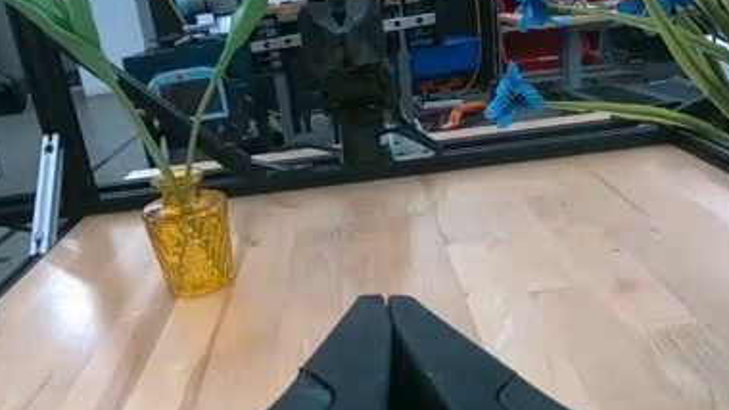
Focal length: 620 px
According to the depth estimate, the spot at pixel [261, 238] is 63 centimetres from the camera.
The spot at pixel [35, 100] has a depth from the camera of 71 centimetres.
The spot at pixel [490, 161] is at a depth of 76 centimetres.
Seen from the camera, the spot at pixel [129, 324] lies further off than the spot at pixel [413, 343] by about 40 centimetres.
